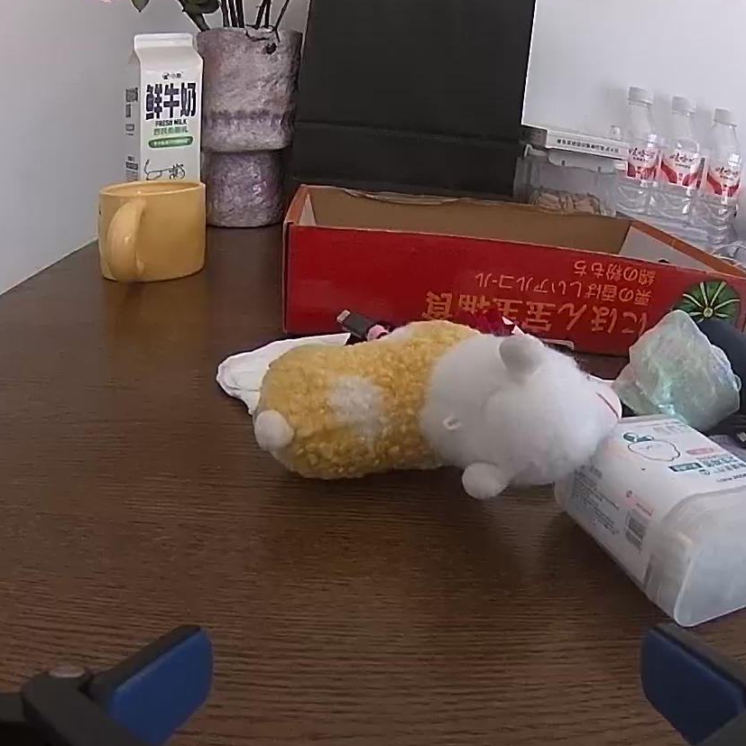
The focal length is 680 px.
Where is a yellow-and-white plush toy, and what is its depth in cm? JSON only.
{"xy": [509, 409], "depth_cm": 21.5}
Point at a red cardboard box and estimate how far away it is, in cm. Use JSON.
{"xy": [578, 279], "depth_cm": 41.6}
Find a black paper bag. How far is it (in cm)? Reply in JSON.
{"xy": [413, 63], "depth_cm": 65.3}
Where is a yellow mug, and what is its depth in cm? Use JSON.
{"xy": [152, 222], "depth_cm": 49.0}
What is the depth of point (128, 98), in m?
0.61
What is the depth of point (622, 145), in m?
0.66
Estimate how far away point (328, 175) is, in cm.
71.3
